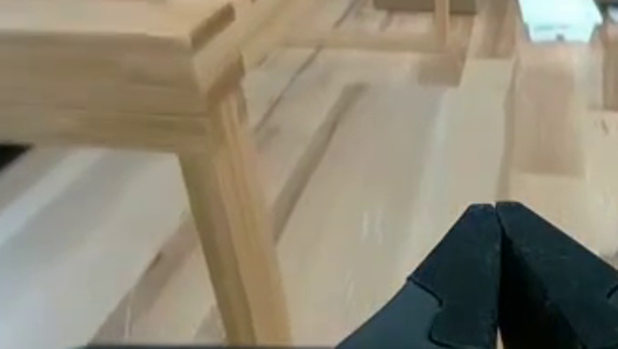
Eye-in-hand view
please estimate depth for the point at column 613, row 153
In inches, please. Maybe 13.9in.
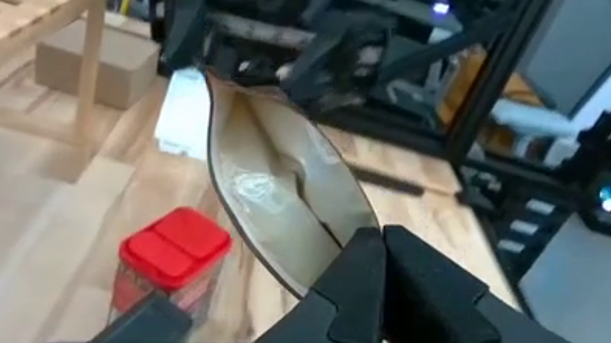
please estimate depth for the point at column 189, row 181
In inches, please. Maybe 20.2in.
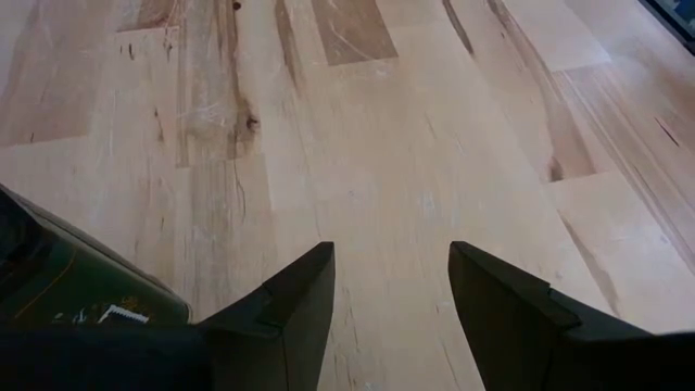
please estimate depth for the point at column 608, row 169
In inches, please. Maybe 7.0in.
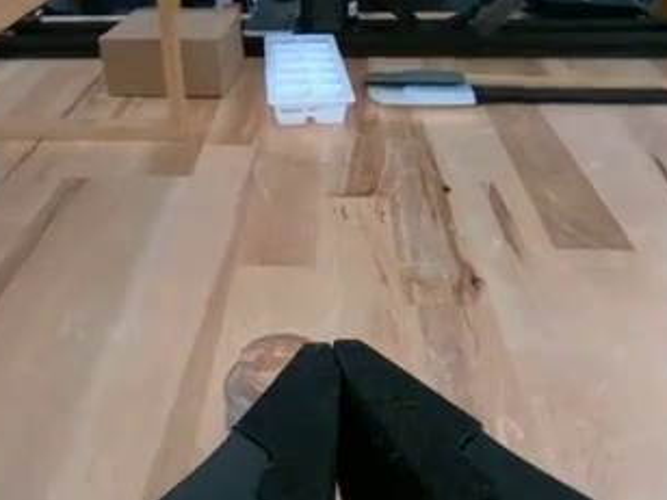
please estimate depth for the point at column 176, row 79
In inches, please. Maybe 20.2in.
